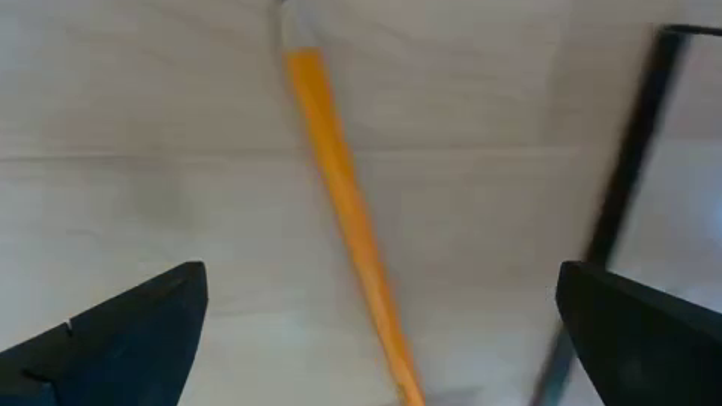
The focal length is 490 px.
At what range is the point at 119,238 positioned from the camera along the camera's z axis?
115 millimetres

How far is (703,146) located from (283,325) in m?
0.157

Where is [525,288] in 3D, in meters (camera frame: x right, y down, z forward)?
(0.058, 0.030, 0.176)

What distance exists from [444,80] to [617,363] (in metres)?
0.077

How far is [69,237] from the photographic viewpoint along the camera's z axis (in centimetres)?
11.1

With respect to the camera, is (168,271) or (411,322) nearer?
(168,271)

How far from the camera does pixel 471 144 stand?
14.1cm

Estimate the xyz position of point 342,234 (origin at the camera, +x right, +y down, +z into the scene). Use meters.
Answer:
(-0.006, 0.009, 0.138)

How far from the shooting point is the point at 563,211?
0.166 metres

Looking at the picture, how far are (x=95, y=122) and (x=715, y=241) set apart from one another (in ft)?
0.749

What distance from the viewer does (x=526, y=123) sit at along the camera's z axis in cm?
14.4

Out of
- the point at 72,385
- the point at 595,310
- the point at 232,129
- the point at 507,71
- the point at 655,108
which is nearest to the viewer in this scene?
the point at 72,385

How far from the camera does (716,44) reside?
15.7cm

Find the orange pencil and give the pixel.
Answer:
[345,211]

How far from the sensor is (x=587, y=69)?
0.144 m

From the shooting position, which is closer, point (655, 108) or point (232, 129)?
point (232, 129)

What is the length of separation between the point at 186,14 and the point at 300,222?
59 millimetres

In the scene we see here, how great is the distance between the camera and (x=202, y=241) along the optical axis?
0.405 ft
